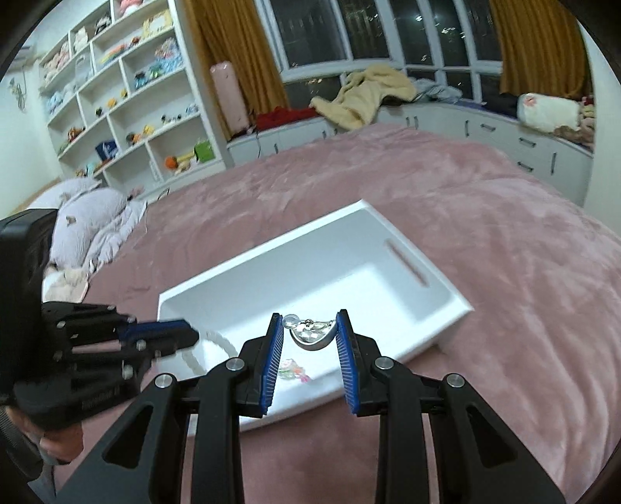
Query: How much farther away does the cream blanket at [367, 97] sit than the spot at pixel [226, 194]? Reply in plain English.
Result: Approximately 0.675 metres.
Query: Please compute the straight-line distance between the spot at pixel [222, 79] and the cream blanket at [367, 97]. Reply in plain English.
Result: Estimated: 1.073 metres.
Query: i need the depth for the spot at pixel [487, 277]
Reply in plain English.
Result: Depth: 0.270 metres.
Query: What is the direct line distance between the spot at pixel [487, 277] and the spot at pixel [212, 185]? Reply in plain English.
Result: About 1.026 metres.
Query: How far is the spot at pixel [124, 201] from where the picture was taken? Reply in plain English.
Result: Approximately 0.920 metres.
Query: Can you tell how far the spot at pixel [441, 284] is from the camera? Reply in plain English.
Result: The spot at pixel [441, 284] sits about 0.186 metres away.
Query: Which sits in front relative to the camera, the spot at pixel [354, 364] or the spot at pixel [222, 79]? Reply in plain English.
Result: That would be the spot at pixel [354, 364].
